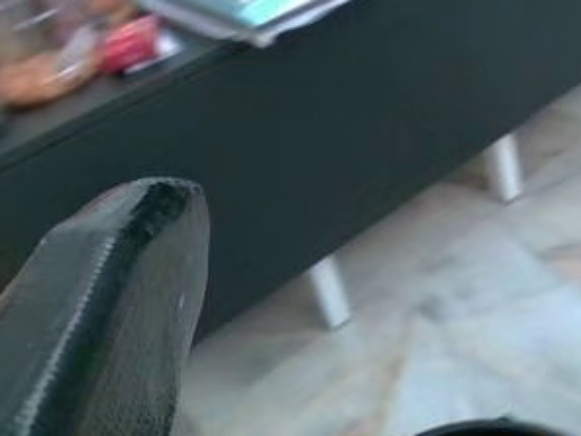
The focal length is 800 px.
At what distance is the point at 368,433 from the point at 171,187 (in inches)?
41.52

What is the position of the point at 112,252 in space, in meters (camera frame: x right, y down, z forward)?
(-0.016, 0.003, 0.074)

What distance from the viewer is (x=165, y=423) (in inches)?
3.49

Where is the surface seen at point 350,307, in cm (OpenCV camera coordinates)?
(9.9, 14.2, 129.7)

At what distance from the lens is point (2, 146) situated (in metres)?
0.827

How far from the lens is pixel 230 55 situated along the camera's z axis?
87.8cm

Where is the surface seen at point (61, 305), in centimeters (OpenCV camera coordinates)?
(-1.9, 0.7, 6.8)

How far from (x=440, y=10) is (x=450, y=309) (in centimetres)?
47.3

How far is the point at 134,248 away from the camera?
76 millimetres

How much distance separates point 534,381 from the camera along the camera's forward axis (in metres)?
1.082

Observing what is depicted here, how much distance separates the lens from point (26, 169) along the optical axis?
2.706 feet

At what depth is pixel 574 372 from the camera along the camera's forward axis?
1075mm

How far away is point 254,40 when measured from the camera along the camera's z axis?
0.858 metres

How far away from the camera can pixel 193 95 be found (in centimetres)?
87.2
